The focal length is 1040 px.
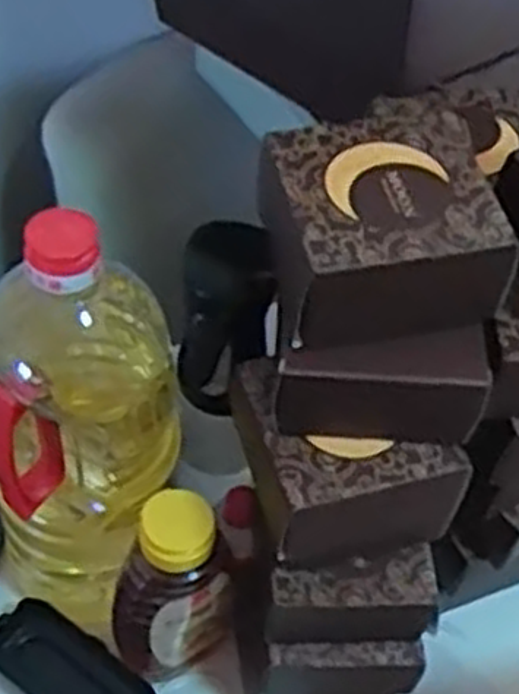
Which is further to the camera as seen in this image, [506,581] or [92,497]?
[506,581]

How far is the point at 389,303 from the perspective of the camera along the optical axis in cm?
44.8

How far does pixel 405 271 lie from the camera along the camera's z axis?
43.5 cm

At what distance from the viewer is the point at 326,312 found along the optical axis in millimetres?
444

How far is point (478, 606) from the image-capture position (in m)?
0.675

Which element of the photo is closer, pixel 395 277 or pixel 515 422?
pixel 395 277

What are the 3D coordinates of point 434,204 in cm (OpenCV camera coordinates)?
(7.2, -5.8, 44.6)

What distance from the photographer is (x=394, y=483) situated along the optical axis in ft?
1.536

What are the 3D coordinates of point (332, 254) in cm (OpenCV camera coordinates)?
(2.9, -3.6, 42.5)

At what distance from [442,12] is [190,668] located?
398mm

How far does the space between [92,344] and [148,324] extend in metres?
0.034

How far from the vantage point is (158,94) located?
864 millimetres

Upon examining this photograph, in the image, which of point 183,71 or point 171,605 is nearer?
point 171,605

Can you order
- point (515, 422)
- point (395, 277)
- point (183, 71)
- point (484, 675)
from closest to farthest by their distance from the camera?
1. point (395, 277)
2. point (515, 422)
3. point (484, 675)
4. point (183, 71)

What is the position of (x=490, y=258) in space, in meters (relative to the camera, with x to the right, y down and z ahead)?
(0.093, -0.035, 0.437)

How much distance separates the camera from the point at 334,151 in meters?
0.464

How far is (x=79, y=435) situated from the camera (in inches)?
21.95

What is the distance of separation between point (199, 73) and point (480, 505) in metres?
0.478

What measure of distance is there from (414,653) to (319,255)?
0.250 meters

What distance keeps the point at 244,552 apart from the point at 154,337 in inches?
6.19

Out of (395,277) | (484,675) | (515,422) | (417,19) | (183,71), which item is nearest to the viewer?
(395,277)

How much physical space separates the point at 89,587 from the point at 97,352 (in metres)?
0.166

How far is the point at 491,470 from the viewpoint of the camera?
0.515 metres
